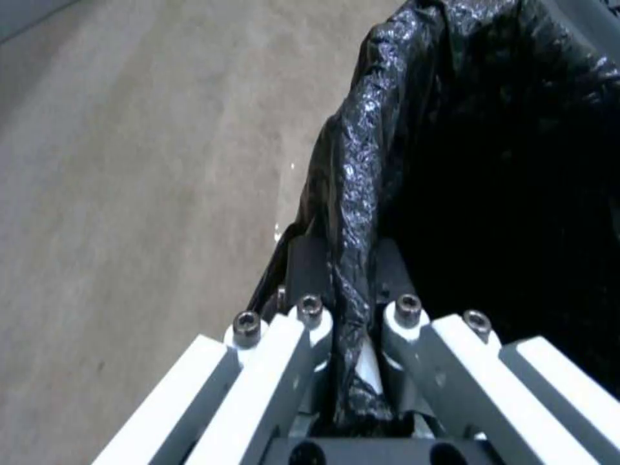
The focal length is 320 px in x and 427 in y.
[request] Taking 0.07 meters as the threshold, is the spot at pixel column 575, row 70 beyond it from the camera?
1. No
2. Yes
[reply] 2.
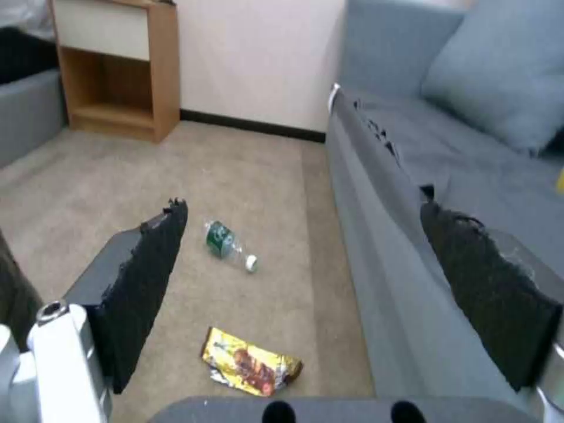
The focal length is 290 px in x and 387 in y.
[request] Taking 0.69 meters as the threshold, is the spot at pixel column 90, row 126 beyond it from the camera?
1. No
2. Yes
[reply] 2.
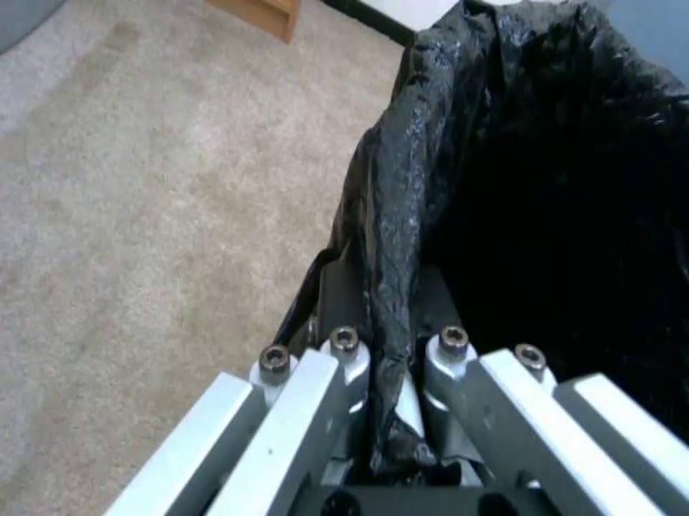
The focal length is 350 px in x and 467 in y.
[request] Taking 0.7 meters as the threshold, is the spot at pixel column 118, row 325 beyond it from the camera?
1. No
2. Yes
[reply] 1.
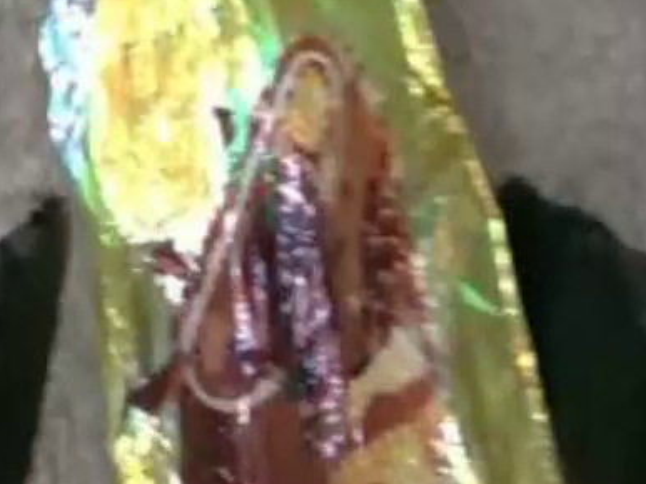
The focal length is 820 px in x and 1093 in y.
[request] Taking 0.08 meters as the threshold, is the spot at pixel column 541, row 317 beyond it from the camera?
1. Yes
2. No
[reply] 1.
